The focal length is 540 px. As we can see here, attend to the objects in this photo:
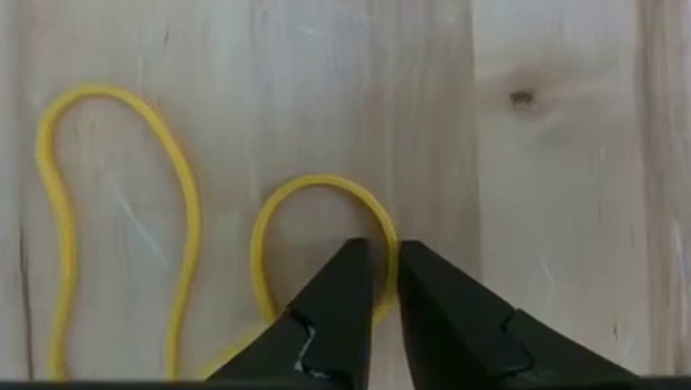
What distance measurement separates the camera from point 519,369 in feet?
0.20

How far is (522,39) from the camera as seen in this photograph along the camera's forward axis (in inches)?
3.81

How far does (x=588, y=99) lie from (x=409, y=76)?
33mm

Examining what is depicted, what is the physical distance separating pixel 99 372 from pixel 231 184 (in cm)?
4.6

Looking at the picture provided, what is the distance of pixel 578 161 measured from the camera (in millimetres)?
100

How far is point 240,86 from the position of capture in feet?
0.32

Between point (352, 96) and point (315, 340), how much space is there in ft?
0.16

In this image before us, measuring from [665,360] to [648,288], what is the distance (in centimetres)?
1.5

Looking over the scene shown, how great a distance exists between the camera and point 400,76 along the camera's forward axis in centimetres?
9.8

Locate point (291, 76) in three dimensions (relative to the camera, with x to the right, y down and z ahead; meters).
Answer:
(-0.010, -0.022, 0.098)

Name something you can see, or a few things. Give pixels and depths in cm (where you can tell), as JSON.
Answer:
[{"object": "table", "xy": [650, 79], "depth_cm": 9.7}, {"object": "yellow rubber band", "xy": [122, 230]}]

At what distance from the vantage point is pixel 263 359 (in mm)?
62

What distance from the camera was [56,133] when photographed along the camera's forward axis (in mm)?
100

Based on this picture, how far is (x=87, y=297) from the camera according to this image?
10.4 cm

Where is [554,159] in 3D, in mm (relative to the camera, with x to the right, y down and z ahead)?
(38, -7, 100)
